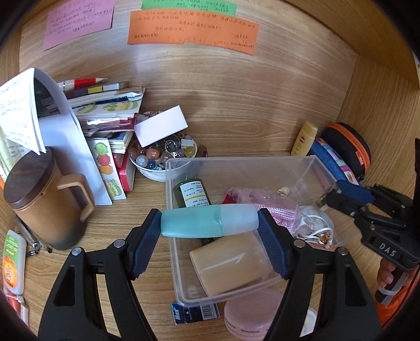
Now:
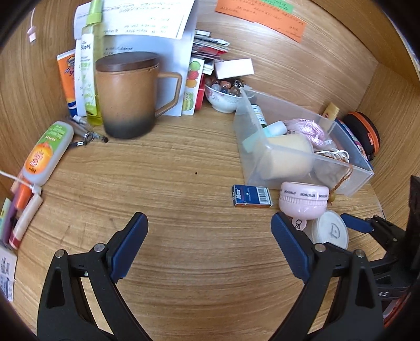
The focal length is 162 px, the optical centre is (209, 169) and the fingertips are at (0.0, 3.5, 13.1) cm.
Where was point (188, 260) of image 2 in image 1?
out of view
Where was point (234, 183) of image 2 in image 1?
[173, 299]
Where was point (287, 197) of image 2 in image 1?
[228, 325]
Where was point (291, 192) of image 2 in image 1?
[231, 325]
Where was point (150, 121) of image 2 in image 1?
[77, 229]
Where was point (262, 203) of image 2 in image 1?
[206, 319]
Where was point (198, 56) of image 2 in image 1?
[100, 135]
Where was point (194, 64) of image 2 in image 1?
[99, 147]
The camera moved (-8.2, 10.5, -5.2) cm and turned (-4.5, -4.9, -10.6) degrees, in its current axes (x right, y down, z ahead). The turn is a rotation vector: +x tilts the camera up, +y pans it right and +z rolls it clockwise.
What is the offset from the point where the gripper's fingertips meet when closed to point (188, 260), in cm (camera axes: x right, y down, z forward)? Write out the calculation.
In image 1: out of view, so can't triangulate
Depth ≈ 12.8 cm
Right of the camera ≈ -2.0 cm
Down from the camera ≈ 8.2 cm
Offset = (right, down, depth) − fingertips = (-2.0, 8.2, 12.8) − (0.0, 3.5, 13.1) = (-2.0, 4.7, -0.3) cm
Is that point where the fingertips would close? no
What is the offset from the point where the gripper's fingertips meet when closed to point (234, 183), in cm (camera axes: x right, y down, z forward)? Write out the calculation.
In image 1: (173, 299)
Lens distortion: too large to triangulate
Depth ≈ 20.1 cm
Right of the camera = (x − centre x) × depth ÷ focal length = (234 − 209) × 20.1 ÷ 162 = 3.1 cm
Down from the camera = (y − centre y) × depth ÷ focal length = (183 − 169) × 20.1 ÷ 162 = 1.7 cm
Offset = (right, down, depth) − fingertips = (3.1, 1.7, 20.1) − (0.0, 3.5, 13.1) = (3.1, -1.8, 7.0) cm
Is that point where the fingertips would close? no
